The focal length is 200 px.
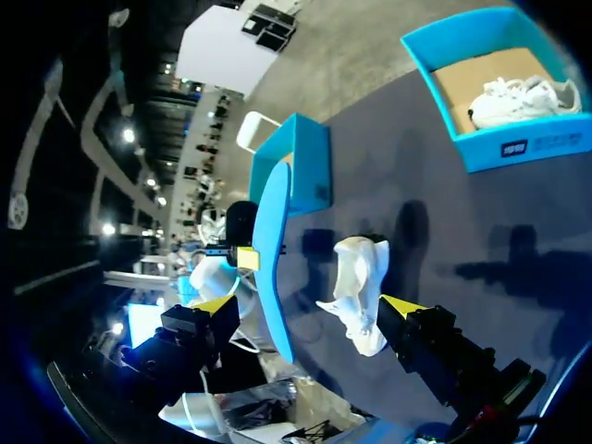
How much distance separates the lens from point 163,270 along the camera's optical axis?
16.151ft

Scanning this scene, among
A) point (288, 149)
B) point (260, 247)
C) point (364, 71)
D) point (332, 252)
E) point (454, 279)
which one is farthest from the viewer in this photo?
point (364, 71)

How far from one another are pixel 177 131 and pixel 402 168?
294.91 inches

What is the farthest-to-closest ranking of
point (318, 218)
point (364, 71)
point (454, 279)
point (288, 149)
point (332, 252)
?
point (364, 71), point (288, 149), point (318, 218), point (332, 252), point (454, 279)

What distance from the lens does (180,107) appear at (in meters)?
4.805

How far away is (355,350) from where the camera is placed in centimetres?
45.6

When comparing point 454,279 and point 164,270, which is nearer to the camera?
point 454,279

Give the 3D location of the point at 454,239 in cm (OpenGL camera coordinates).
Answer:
(28.0, -2.2, -29.8)

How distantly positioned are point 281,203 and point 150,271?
22.860 feet

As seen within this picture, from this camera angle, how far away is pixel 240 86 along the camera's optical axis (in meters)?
4.471

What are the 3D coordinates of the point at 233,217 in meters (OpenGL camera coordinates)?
(-0.127, 0.016, -0.311)

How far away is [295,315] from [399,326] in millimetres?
700

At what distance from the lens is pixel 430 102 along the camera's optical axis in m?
0.328

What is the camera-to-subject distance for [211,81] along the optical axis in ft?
13.144

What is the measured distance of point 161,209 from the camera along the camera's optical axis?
201.24 inches

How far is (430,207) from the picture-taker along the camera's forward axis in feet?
1.136

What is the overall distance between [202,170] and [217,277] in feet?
21.955

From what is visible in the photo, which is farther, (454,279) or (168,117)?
(168,117)

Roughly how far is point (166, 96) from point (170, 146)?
1961 millimetres

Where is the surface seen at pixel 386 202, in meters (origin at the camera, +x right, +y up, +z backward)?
(0.185, 0.061, -0.440)

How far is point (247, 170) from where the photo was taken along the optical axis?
12.696ft

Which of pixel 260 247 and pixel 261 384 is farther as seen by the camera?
pixel 261 384

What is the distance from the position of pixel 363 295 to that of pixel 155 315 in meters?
1.986
